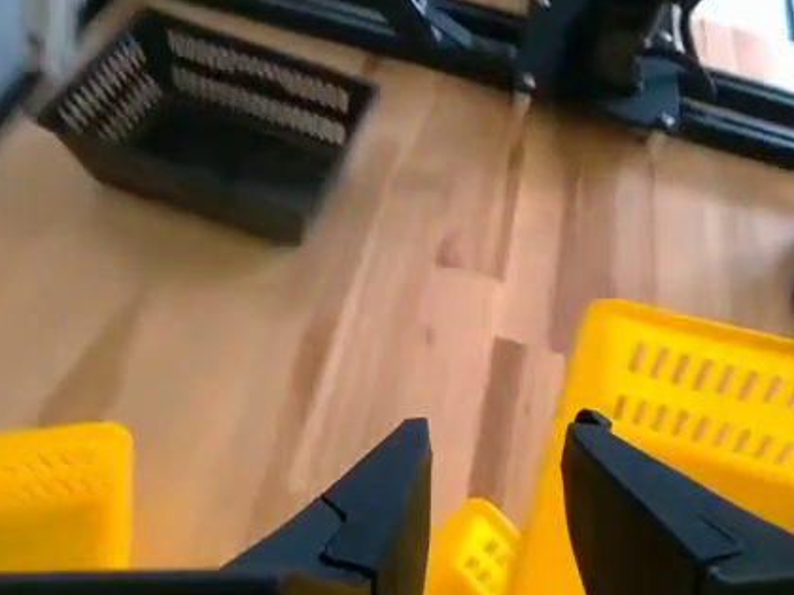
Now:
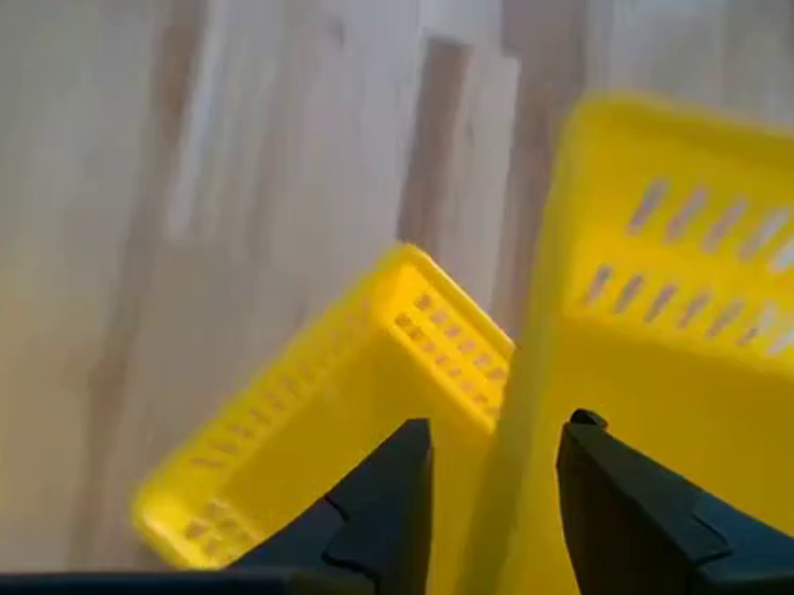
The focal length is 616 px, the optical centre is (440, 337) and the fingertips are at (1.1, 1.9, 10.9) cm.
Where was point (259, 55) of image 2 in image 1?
[371, 354]
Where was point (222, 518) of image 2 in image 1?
out of view
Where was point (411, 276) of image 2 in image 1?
[481, 524]
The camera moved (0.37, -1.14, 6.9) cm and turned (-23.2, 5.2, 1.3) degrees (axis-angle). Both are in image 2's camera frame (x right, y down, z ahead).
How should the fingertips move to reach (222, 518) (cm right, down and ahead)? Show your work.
Match in image 1: out of view, so can't triangulate
Estimated depth ≈ 20.9 cm
Right of the camera = (x − centre x) × depth / focal length = (222 − 440) × 20.9 / 616 = -7.4 cm
Down from the camera = (y − centre y) × depth / focal length = (518 − 337) × 20.9 / 616 = 6.1 cm
Offset = (right, down, depth) − fingertips = (-7.4, 6.1, 20.9) − (1.1, 1.9, 10.9) = (-8.5, 4.2, 10.0) cm
Between the fingers? no
